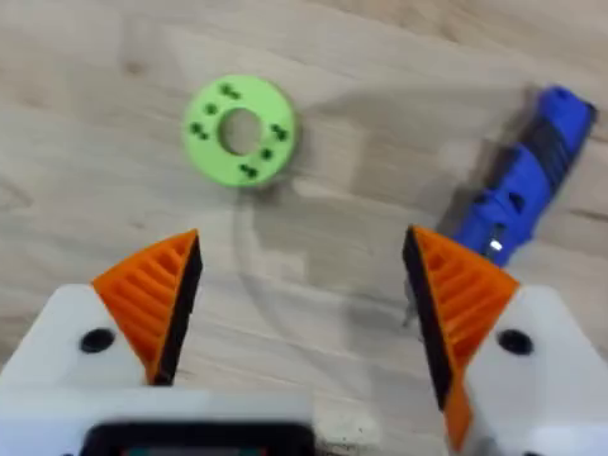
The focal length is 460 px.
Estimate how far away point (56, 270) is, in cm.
41.9
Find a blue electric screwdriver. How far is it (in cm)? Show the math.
Pixel: (495, 229)
Opposite edges: (503, 160), (556, 192)
Span in the image = sqrt((556 - 503)^2 + (192 - 160)^2) = 62 px
Actual span: about 4.6 cm
Distance from the camera = focal length * actual span / span in the image = 460 * 4.6 / 62 = 34.1 cm
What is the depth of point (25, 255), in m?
0.417
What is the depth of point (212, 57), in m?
0.377
